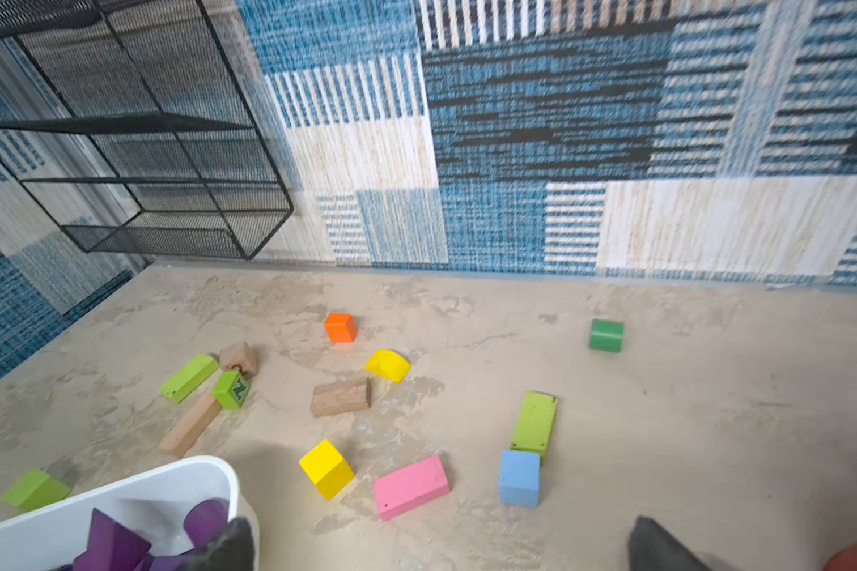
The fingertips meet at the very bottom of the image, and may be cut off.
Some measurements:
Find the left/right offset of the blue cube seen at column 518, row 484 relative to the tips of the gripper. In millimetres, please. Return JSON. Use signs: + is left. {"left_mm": -57}
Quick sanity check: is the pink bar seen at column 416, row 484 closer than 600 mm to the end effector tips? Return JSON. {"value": true}
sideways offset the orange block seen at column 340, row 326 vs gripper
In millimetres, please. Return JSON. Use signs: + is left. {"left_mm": 127}
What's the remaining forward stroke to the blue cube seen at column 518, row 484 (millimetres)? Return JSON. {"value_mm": 152}
